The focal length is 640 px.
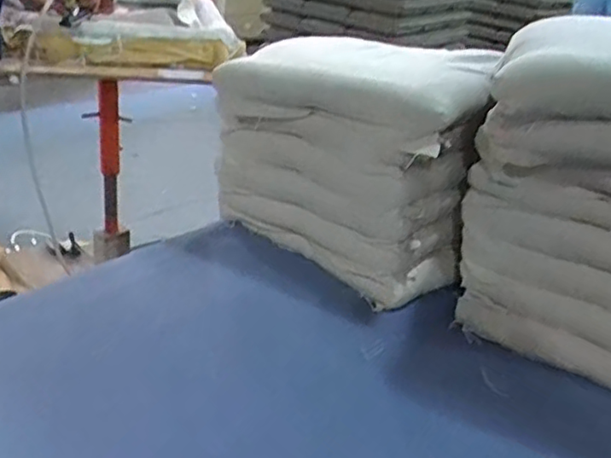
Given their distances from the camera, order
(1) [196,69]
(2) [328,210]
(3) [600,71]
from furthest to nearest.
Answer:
1. (1) [196,69]
2. (2) [328,210]
3. (3) [600,71]

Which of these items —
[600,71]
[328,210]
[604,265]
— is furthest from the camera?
[328,210]

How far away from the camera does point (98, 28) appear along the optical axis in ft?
5.034

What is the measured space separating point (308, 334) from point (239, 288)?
6.30 inches

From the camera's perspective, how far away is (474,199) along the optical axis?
1058 millimetres

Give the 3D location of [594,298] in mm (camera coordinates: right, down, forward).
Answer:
(451, 109, 1000)

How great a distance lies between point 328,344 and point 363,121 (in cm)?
36.7

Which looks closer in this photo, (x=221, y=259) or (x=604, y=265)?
(x=604, y=265)

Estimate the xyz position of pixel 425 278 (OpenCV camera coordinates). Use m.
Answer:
(0.218, 0.090, 1.165)

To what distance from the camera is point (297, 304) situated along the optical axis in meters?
1.114

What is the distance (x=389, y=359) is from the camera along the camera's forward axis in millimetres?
1037

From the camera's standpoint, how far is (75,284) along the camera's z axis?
1.160 meters

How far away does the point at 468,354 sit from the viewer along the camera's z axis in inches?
41.62

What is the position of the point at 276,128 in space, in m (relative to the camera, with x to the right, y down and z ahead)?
(-0.054, -0.184, 1.169)

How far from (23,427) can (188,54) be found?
89.4 cm

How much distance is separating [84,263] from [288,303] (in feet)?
4.177

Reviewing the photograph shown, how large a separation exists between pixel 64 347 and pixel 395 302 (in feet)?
1.849

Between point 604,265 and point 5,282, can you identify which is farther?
point 5,282

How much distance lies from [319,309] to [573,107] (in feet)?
1.692

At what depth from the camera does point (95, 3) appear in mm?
1432

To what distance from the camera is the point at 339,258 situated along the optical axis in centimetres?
121.9

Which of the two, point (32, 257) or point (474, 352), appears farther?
point (32, 257)

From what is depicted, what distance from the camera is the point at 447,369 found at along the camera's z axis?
1.014 meters
